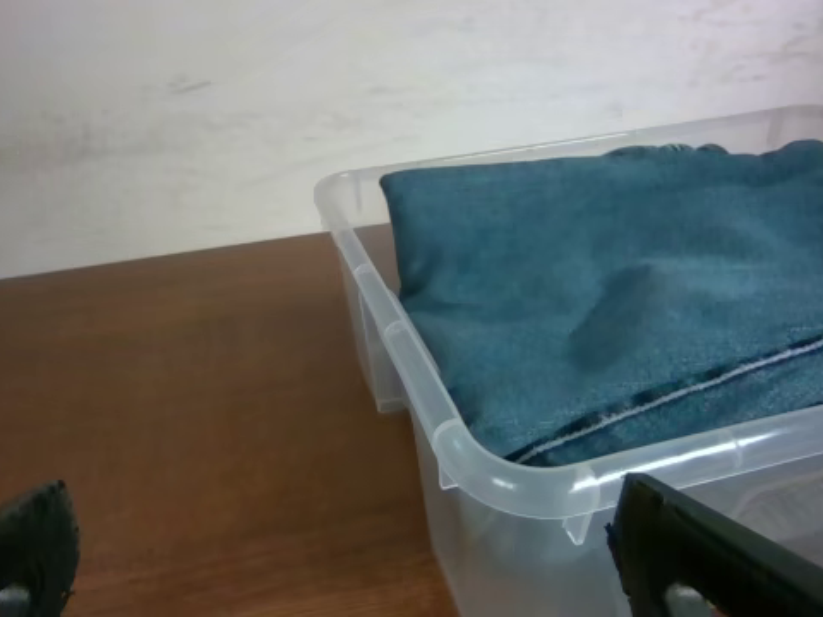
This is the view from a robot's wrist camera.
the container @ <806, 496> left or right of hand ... Right.
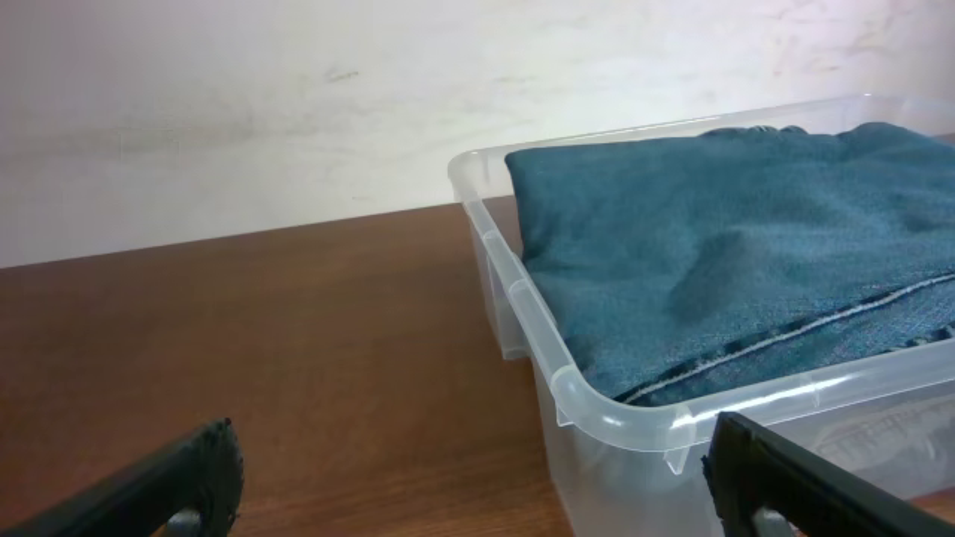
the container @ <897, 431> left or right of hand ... Right.
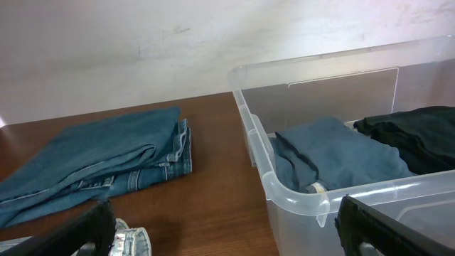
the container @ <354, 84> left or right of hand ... Right.
